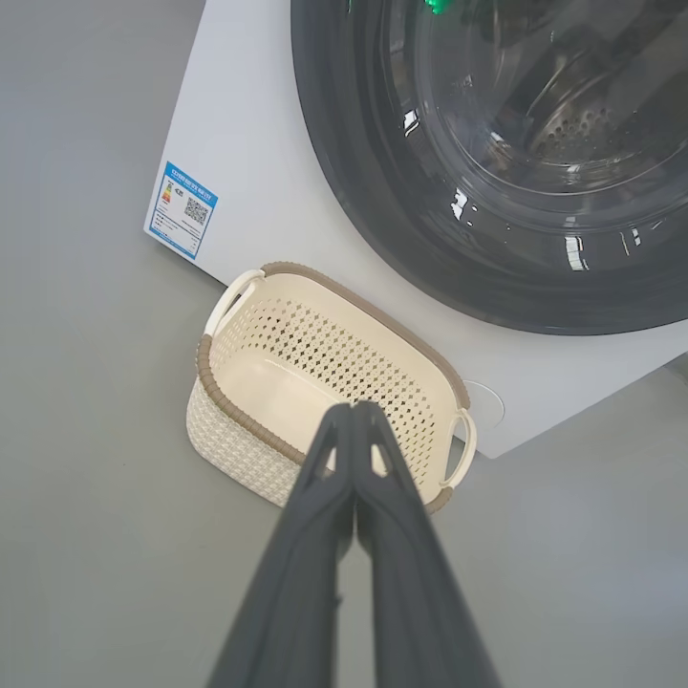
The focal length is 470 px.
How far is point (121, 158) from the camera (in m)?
0.62
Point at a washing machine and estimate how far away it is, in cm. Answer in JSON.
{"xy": [569, 170], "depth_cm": 40.8}
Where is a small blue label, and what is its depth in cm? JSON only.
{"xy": [186, 202], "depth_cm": 51.0}
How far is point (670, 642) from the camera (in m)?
0.66
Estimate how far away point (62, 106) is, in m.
0.62
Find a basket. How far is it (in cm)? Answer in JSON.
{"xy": [301, 352], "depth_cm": 56.8}
